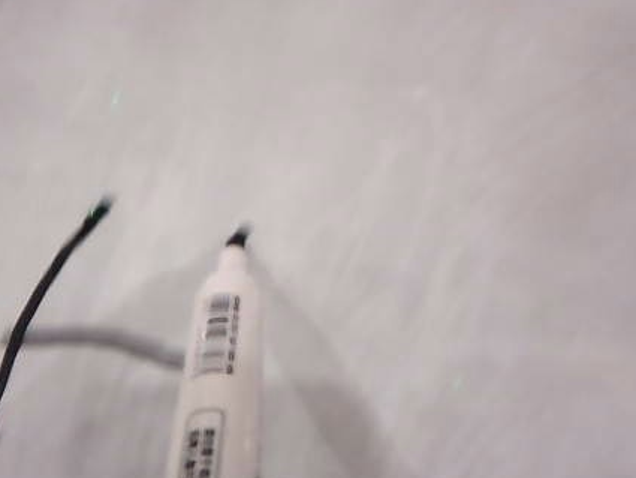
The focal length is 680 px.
Query: Estimate the true distance between the spot at (341, 456) and the marker at (210, 435).
Result: 83 millimetres
Query: Estimate the camera's range to the marker at (210, 435).
Result: 102 millimetres
Query: What is the distance between the camera and the spot at (45, 68)?
Result: 164 millimetres
Query: For this image, is the spot at (548, 315) less than 270 millimetres away from the camera? (yes/no)
Result: yes
